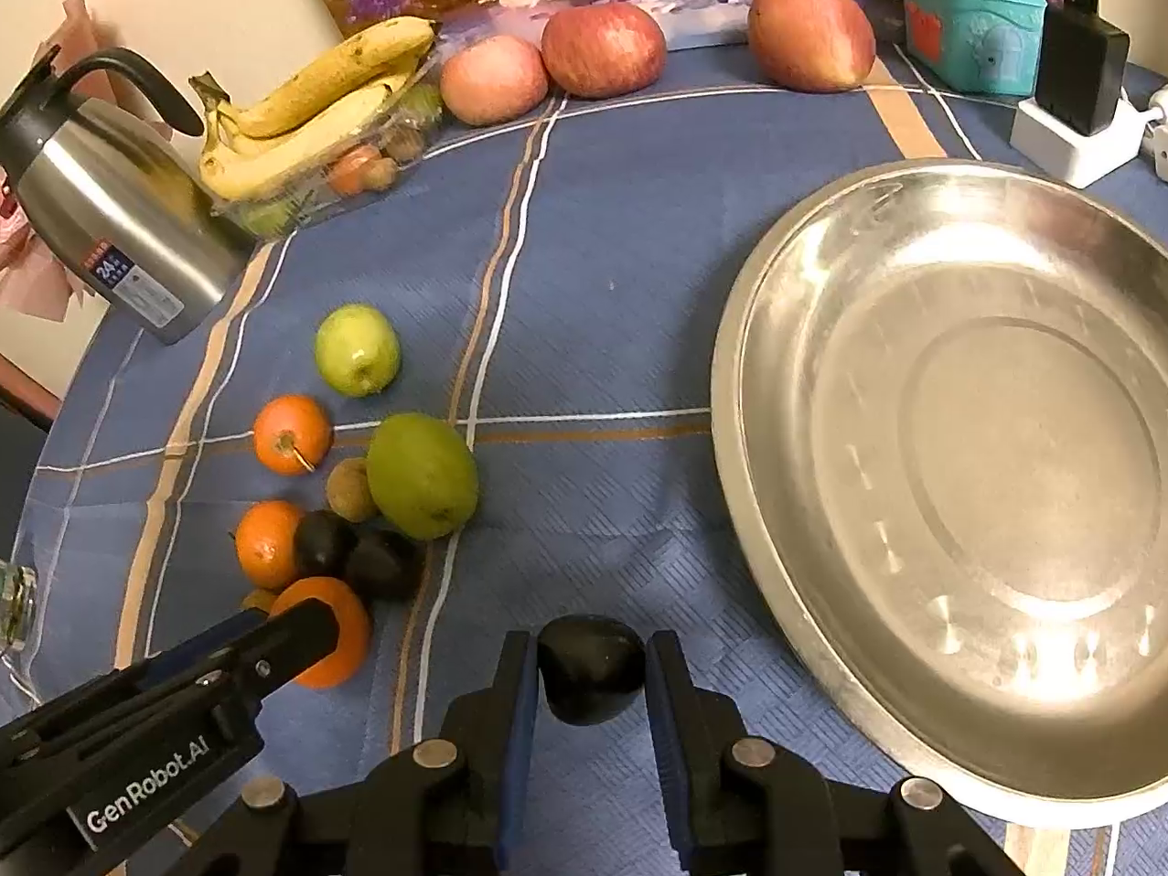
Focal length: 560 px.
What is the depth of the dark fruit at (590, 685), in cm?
12.8
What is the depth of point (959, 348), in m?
0.165
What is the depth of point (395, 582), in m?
0.187
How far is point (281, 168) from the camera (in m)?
0.285
